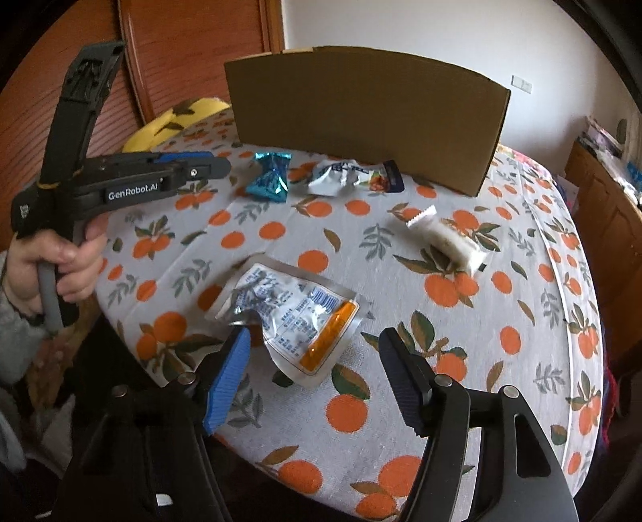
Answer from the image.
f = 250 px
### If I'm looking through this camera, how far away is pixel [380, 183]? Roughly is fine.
20 centimetres

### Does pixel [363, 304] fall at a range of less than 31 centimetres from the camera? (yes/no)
yes

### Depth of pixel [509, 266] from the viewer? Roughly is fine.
16 centimetres

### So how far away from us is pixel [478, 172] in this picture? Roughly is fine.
19 centimetres

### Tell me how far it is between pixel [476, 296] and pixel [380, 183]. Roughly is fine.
12 centimetres

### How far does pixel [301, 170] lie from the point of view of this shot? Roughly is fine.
25 centimetres

